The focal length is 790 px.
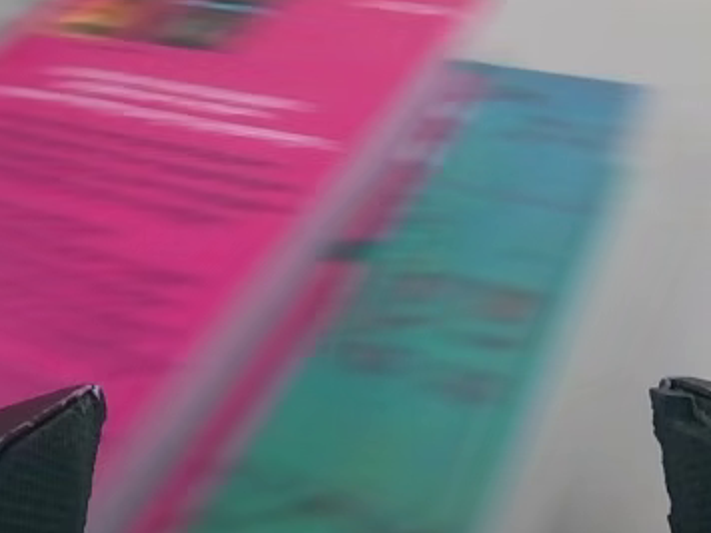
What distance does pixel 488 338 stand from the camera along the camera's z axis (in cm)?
18.5

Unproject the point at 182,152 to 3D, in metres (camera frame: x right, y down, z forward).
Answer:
(-0.044, -0.028, 0.198)

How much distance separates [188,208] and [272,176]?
0.021 m

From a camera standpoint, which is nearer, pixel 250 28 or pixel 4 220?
pixel 4 220

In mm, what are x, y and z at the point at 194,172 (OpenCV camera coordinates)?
(-39, -23, 191)

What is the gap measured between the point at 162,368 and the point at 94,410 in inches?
1.75

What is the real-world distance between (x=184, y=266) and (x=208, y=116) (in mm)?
60

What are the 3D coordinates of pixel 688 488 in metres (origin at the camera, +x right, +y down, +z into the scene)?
(0.039, 0.026, 0.092)

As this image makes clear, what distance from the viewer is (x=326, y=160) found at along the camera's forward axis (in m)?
0.188

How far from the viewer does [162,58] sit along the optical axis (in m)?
0.236

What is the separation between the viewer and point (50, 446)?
0.265ft

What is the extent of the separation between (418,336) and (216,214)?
5.5 cm

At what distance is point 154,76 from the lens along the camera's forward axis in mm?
229

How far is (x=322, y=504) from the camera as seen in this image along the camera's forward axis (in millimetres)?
150

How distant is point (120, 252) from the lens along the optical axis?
0.170m

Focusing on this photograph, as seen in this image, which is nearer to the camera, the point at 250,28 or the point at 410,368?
the point at 410,368

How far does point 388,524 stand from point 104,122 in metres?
0.134

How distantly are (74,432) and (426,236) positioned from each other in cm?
14.1

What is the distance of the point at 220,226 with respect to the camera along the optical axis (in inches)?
6.83

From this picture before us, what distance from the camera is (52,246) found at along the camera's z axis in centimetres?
17.5
